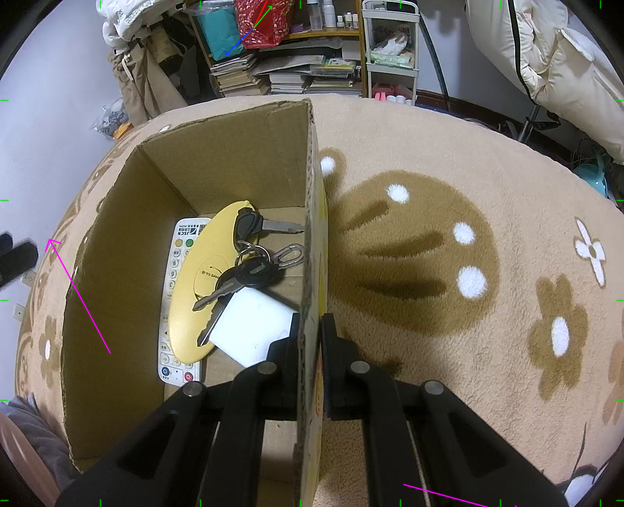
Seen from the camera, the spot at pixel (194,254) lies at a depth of 18.3 cm.
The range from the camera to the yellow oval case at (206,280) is 17.6 cm.
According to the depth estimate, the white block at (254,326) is 15.2 cm from the camera.
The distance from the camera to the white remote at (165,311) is 17.6 cm.
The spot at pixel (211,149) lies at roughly 15.5 cm from the camera.
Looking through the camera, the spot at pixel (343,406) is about 6.2 cm away.
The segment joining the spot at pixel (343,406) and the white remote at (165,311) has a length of 17.5 cm.
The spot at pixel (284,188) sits 19.5 cm from the camera.
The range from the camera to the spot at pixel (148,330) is 15.9 cm.
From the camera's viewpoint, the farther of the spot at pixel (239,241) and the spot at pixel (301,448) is the spot at pixel (239,241).
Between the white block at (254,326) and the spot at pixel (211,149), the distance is 13.1 cm.
